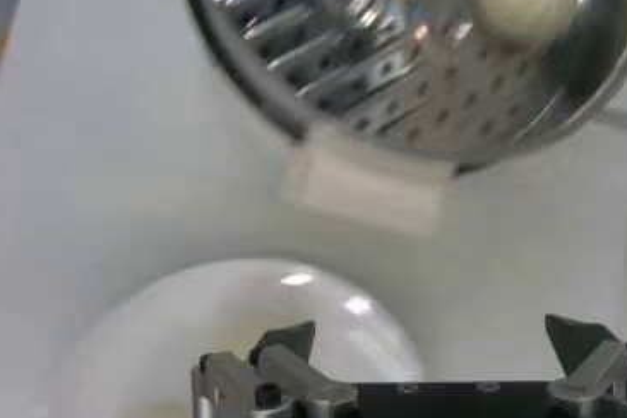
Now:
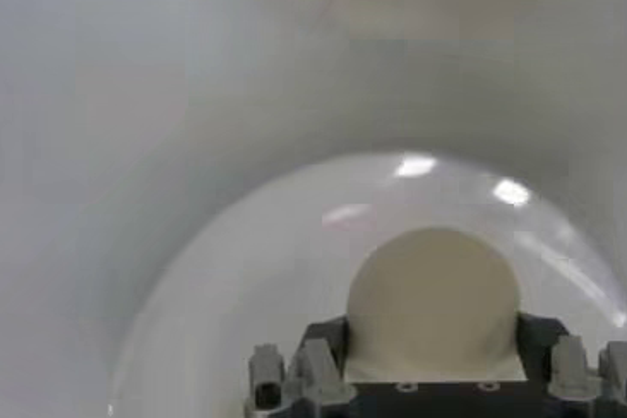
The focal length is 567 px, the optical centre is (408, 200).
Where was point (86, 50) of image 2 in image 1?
[113, 135]
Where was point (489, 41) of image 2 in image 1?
hidden
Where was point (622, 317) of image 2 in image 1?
hidden
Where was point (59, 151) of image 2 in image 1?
[69, 198]
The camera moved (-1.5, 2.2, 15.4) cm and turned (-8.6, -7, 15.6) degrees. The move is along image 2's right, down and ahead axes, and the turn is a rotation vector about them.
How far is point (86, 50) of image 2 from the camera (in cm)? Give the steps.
In image 1: (113, 135)
Lens distortion: small
With the camera's turn undone = (113, 135) rotated by (8.6, 7, -15.6) degrees = (174, 124)
Parallax in x = 174 - 86 = 88 px
Pixels from centre = 174 - 408 = -234 px
Depth = (focal length × move right - pixels from centre × move ahead) / parallax = (567 × (-1.5) - (-234) × 15.4) / 88 = (-850.5 - (-3603.6)) / 88 = 2753.1 / 88 = 31.3 cm
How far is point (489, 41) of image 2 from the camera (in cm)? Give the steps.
In image 1: hidden, so can't triangulate
Depth by eye ≈ 35.3 cm
